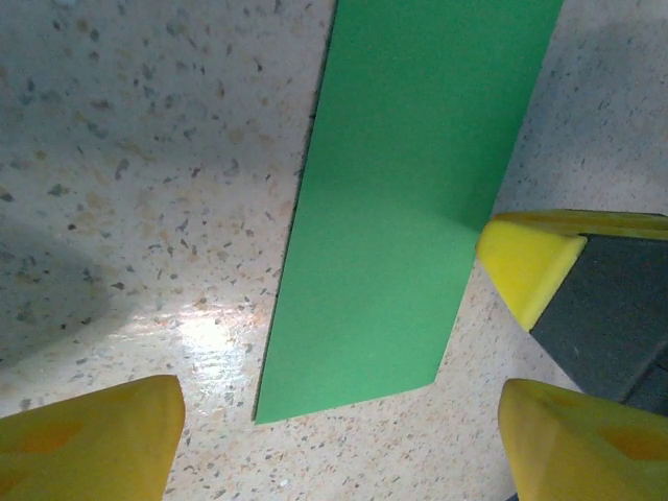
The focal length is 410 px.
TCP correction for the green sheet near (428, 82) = Right by 1.2 in, then up by 2.4 in.
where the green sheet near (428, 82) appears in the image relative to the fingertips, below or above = Above.
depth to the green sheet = 5.6 in.
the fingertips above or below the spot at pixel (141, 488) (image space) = Above.
